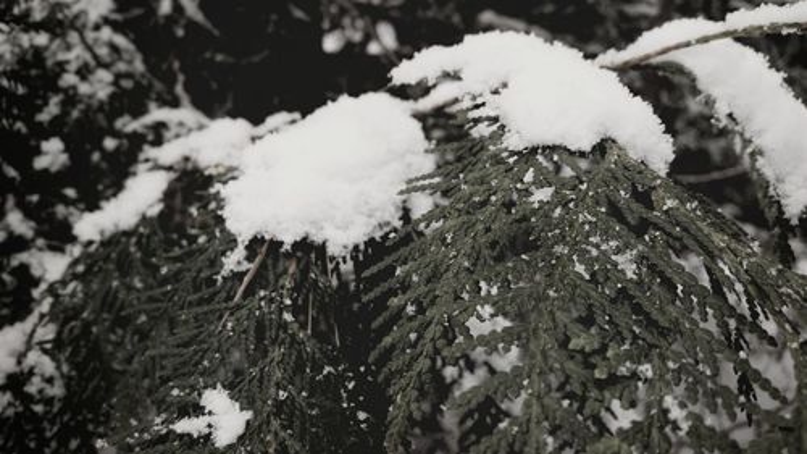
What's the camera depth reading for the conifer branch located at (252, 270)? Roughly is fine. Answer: Roughly 45 cm from the viewpoint.
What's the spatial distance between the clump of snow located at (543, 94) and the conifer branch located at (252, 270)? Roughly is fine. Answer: Just about 16 cm.
